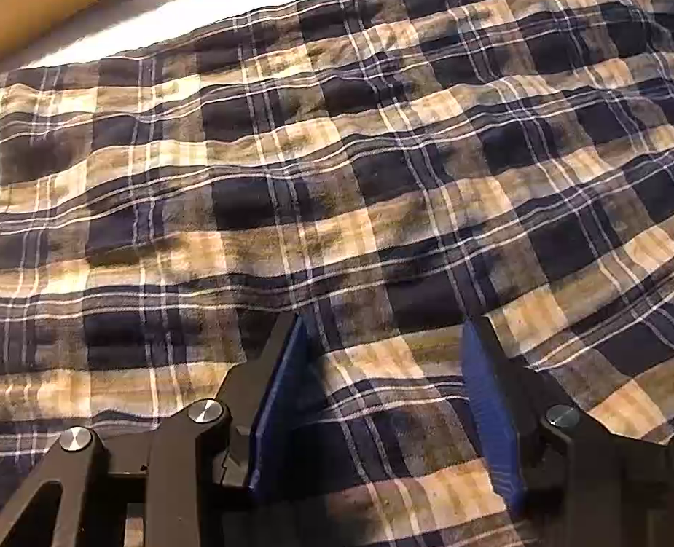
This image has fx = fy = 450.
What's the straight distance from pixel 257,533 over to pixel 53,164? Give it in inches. 5.9
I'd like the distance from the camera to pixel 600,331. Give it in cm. 11.6
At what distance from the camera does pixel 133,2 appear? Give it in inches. 9.0
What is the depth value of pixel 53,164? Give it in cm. 15.0
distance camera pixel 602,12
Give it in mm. 157
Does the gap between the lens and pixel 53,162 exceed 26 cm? No
